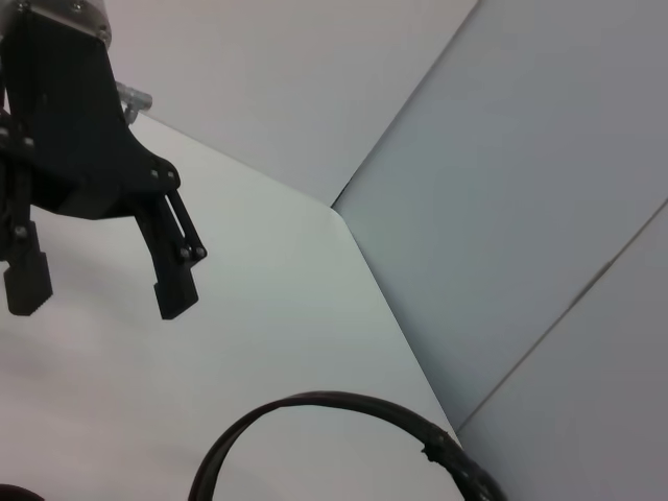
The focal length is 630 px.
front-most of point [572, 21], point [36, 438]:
point [36, 438]
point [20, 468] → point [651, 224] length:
46.7 cm
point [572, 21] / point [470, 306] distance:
30.8 cm
